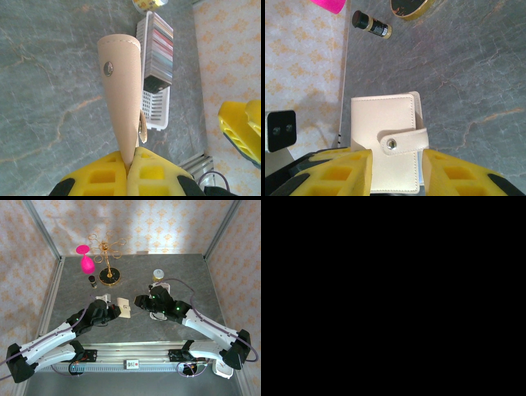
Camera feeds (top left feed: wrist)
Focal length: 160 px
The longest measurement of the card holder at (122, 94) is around 6 centimetres.
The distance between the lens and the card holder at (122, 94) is 7 centimetres.
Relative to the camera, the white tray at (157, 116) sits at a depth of 39 centimetres.
